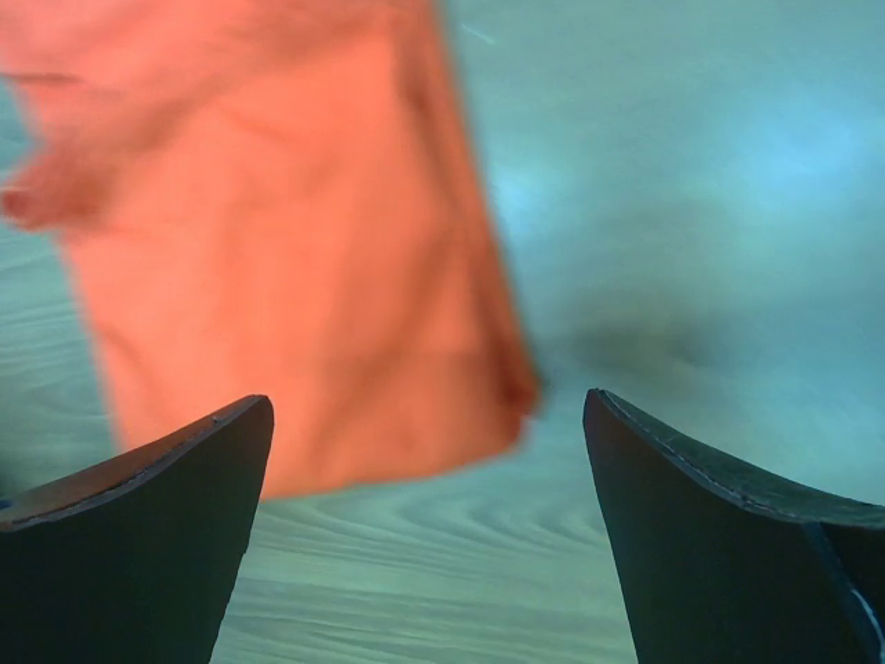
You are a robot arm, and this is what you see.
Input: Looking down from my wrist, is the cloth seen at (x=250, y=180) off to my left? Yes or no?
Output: yes
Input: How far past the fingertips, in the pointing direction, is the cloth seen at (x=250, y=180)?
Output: 4.9 inches
